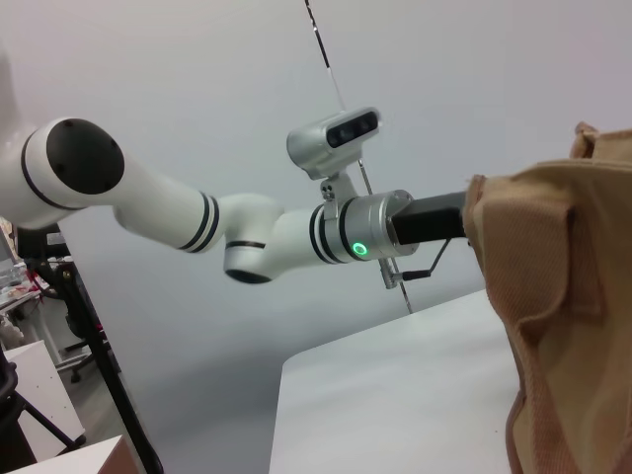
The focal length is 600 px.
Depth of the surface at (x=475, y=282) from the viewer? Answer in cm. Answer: 84
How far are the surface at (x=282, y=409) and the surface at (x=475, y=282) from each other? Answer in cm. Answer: 33
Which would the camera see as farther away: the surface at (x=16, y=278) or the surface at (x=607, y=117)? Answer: surface at (x=16, y=278)
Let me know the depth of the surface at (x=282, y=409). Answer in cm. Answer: 67
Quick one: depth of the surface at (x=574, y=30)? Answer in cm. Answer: 78
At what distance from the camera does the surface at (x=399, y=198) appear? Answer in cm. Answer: 54
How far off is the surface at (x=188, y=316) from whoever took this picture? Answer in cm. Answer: 82
